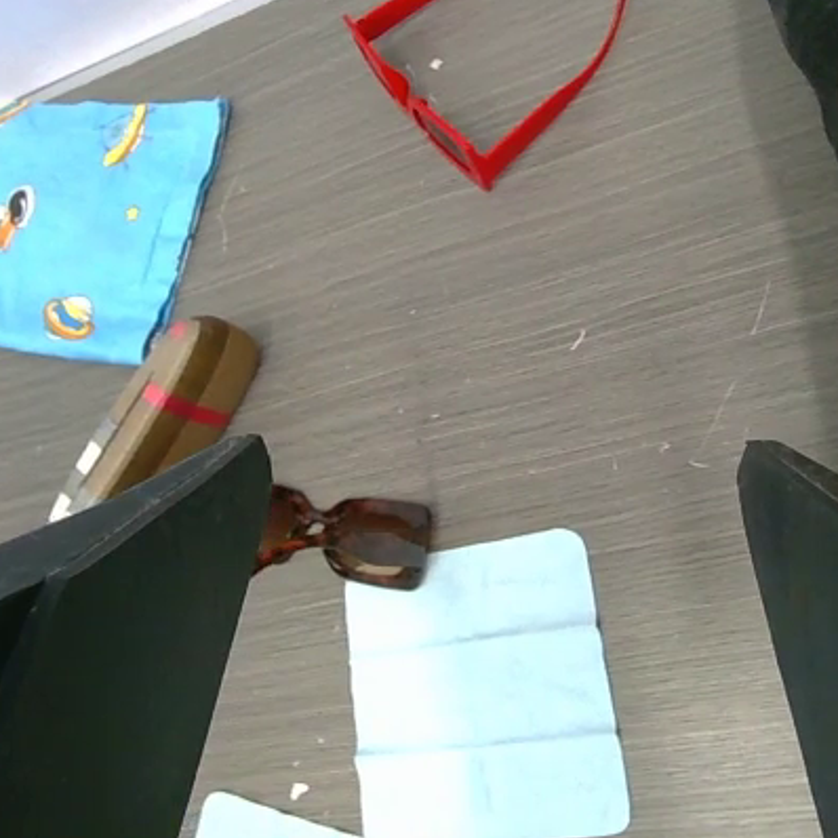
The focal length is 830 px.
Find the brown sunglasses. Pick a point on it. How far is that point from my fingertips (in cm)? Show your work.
Where the fingertips would meet: at (500, 456), depth: about 14.9 cm
Brown sunglasses: at (371, 540), depth: about 43.8 cm
Forward = object depth - fingertip depth = 43.8 - 14.9 = 28.9 cm
Right of the fingertips: about -7.3 cm
Down from the fingertips: about 7.9 cm
Straight-line distance = sqrt(forward^2 + right^2 + down^2) = sqrt(28.9^2 + (-7.3)^2 + 7.9^2) = 30.8 cm
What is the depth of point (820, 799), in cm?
11.4
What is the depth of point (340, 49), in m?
0.549
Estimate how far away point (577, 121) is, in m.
0.465
